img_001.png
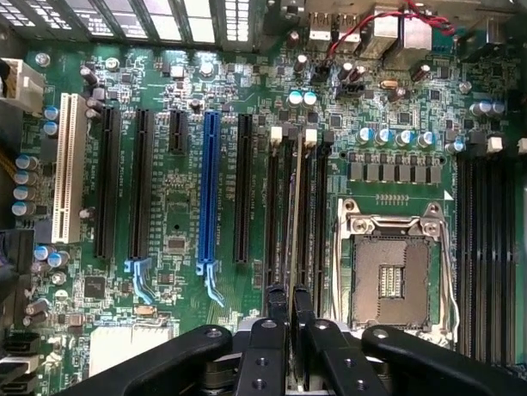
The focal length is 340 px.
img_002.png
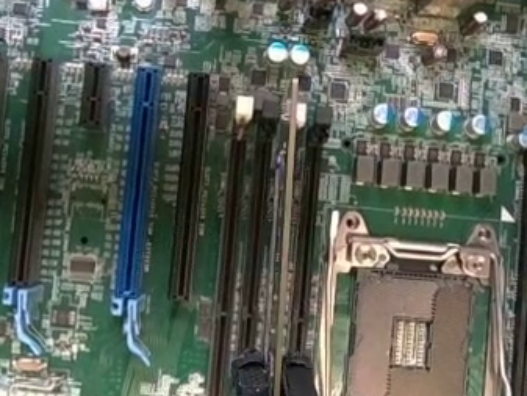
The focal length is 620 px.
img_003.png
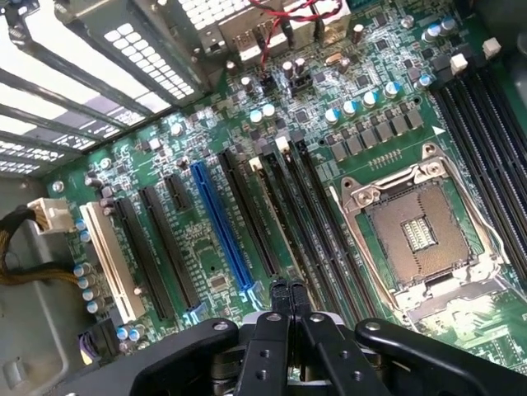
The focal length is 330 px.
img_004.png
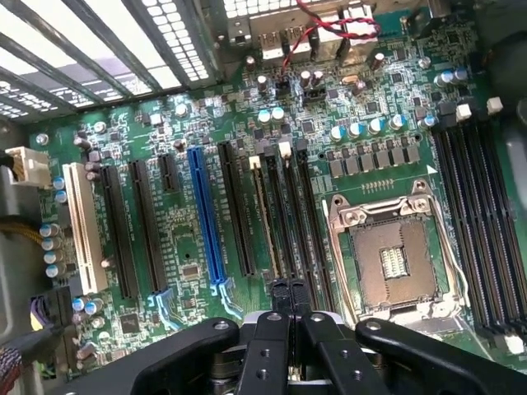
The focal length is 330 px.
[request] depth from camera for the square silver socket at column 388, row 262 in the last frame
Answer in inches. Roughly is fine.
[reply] From where the picture was taken, the square silver socket at column 388, row 262 in the last frame is about 8 inches away.
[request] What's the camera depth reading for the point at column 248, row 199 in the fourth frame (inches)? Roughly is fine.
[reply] Relative to the camera, the point at column 248, row 199 in the fourth frame sits at a depth of 9 inches.
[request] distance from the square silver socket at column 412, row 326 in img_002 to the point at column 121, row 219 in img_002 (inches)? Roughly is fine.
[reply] The distance separating the square silver socket at column 412, row 326 in img_002 and the point at column 121, row 219 in img_002 is roughly 5 inches.
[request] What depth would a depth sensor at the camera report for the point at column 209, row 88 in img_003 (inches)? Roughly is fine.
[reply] From the lens, the point at column 209, row 88 in img_003 is about 9 inches away.
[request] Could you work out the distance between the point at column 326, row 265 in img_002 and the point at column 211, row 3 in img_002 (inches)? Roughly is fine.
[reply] Measured point to point, the point at column 326, row 265 in img_002 and the point at column 211, row 3 in img_002 are 5 inches apart.
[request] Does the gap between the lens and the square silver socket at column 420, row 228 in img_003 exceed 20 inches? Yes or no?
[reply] No.
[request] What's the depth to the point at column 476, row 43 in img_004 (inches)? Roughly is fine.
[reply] The camera sees the point at column 476, row 43 in img_004 at a depth of 9 inches.
